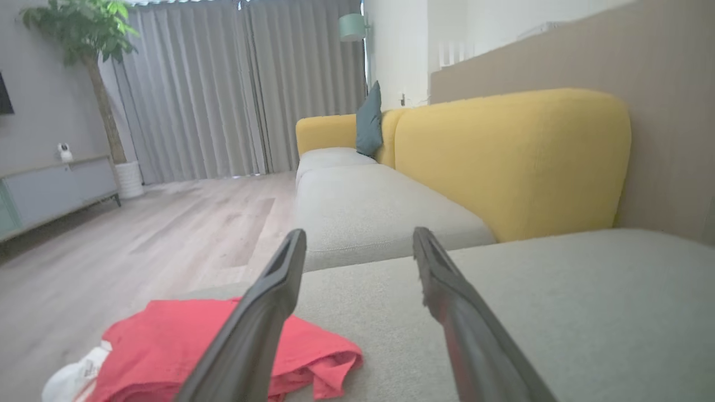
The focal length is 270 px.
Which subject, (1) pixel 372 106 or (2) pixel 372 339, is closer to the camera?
(2) pixel 372 339

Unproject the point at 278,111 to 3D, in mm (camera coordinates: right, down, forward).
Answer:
(-1020, -1312, 3508)

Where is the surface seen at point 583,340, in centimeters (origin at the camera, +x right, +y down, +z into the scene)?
(25.3, 14.3, 29.5)

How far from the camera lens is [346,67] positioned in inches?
137.35

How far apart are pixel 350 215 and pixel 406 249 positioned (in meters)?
0.199

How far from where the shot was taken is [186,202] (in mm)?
2489

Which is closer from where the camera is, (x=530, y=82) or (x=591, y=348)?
(x=591, y=348)

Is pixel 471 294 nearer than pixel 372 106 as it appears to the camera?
Yes

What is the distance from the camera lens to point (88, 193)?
212.7 centimetres

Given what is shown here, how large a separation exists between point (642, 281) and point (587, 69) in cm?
70.7

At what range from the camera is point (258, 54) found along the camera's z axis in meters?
3.281

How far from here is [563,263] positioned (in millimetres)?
446

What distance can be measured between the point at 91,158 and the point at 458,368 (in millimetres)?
3126

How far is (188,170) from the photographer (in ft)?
11.500

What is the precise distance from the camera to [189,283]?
46.18 inches

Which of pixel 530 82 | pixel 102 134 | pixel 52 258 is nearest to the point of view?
pixel 530 82

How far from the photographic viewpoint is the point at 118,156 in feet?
9.032

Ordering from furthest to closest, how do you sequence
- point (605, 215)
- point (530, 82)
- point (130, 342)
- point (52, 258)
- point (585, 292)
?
1. point (52, 258)
2. point (530, 82)
3. point (605, 215)
4. point (585, 292)
5. point (130, 342)

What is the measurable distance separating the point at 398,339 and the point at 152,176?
13.675 ft

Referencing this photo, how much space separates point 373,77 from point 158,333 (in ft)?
11.410

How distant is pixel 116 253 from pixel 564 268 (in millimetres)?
2041

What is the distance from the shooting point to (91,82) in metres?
2.501

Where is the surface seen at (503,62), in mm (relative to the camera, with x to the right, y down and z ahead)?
(612, -636, 1123)
